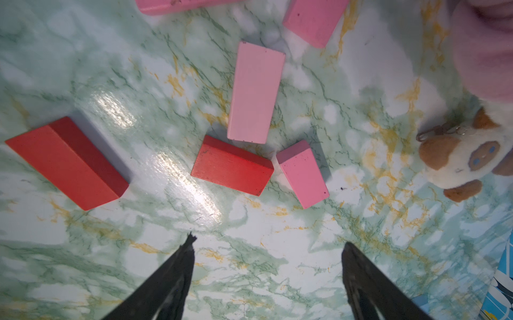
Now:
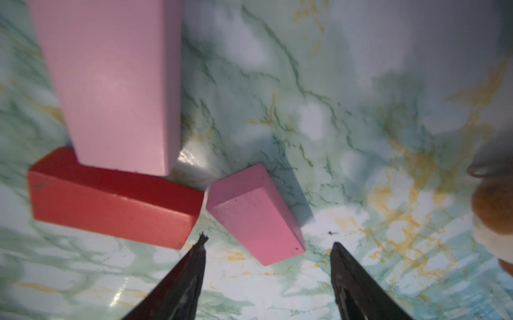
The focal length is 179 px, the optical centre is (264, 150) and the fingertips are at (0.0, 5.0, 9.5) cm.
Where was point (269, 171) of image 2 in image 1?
[308, 144]
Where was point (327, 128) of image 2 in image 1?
[338, 117]
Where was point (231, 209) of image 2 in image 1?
[292, 163]
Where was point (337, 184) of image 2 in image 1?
[344, 151]
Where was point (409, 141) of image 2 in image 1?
[381, 122]
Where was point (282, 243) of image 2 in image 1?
[316, 187]
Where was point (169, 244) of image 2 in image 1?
[253, 192]
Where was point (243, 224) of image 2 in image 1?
[297, 174]
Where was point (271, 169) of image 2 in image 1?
[309, 143]
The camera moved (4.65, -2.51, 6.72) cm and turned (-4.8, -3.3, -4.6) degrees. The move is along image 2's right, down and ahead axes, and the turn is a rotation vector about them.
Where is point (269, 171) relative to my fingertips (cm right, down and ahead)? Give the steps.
Same point in image 1: (308, 144)
Lens distortion: small
With the camera's turn undone = (308, 144) rotated by (4.8, 3.3, 4.6) degrees = (320, 133)
Shift in x = 320 − 269 = 51 px
Pixels from centre = 320 − 264 = 56 px
Depth = (focal length × move right − pixels from centre × move ahead) ÷ shift = (179 × 4.65 − 56 × 6.72) ÷ 51 = (832.35 − 376.32) ÷ 51 = 456.03 ÷ 51 = 8.9 cm
Right of the camera = (x − centre x) × depth ÷ focal length = (269 − 264) × 8.9 ÷ 179 = 0.2 cm
Down from the camera = (y − centre y) × depth ÷ focal length = (171 − 150) × 8.9 ÷ 179 = 1.0 cm
Offset = (right, down, depth) − fingertips = (0.2, 1.0, 8.9) − (0.0, 5.0, 9.5) = (0.2, -4.0, -0.6) cm
Between the fingers? no
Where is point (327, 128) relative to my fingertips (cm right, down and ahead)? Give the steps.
Same point in image 1: (338, 117)
Lens distortion: small
With the camera's turn undone = (338, 117) rotated by (4.8, 3.3, 4.6) degrees = (355, 107)
Shift in x = 355 − 327 = 28 px
Pixels from centre = 355 − 264 = 91 px
Depth = (focal length × move right − pixels from centre × move ahead) ÷ shift = (179 × 4.65 − 91 × 6.72) ÷ 28 = (832.35 − 611.52) ÷ 28 = 220.83 ÷ 28 = 7.9 cm
Right of the camera = (x − centre x) × depth ÷ focal length = (327 − 264) × 7.9 ÷ 179 = 2.8 cm
Down from the camera = (y − centre y) × depth ÷ focal length = (128 − 150) × 7.9 ÷ 179 = -1.0 cm
Offset = (right, down, depth) − fingertips = (2.8, -1.0, 7.9) − (0.0, 5.0, 9.5) = (2.8, -6.0, -1.6) cm
Between the fingers? no
